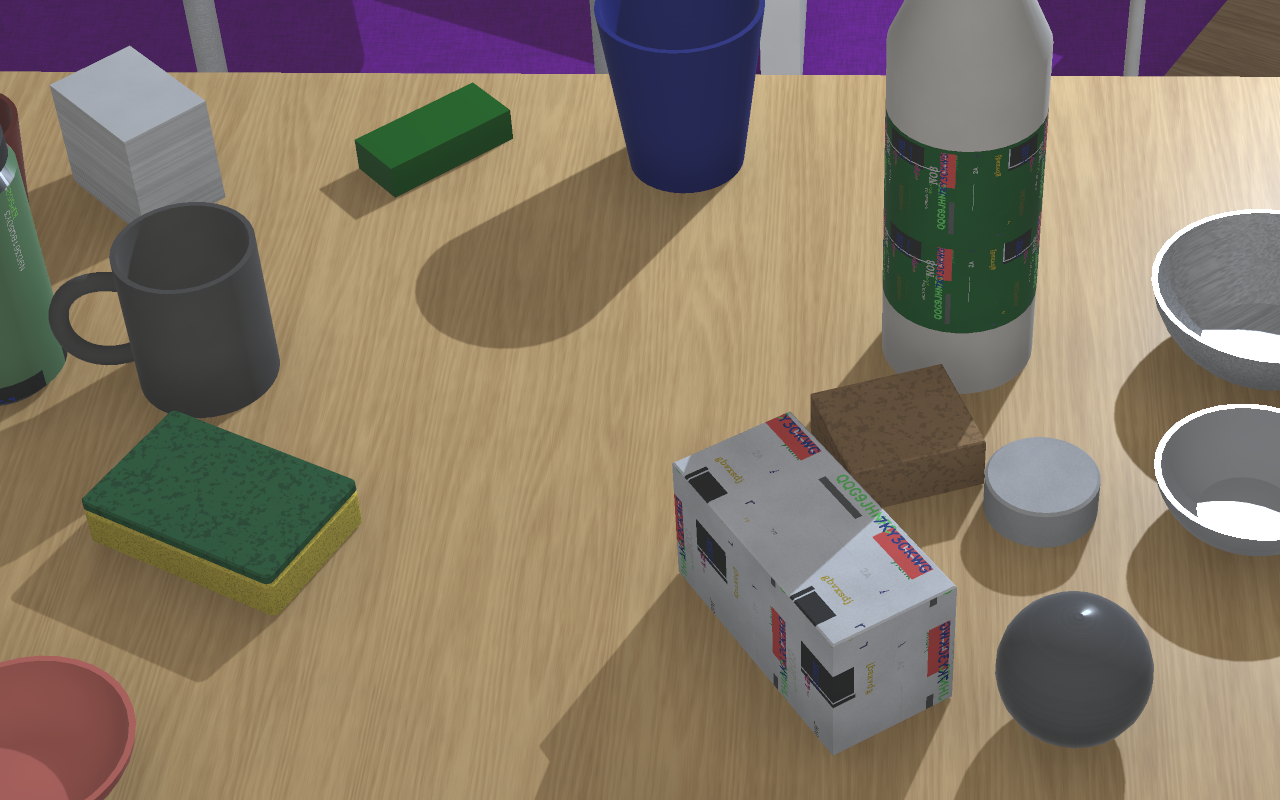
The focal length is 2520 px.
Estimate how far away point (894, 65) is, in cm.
115.2
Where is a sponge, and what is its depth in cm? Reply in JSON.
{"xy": [223, 511], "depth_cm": 118.1}
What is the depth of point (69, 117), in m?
1.382
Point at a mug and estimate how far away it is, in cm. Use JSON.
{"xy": [188, 329], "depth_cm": 123.3}
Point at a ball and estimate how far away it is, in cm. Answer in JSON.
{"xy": [1074, 669], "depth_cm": 104.3}
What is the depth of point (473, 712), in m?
1.119
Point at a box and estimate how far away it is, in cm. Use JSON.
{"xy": [815, 581], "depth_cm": 106.9}
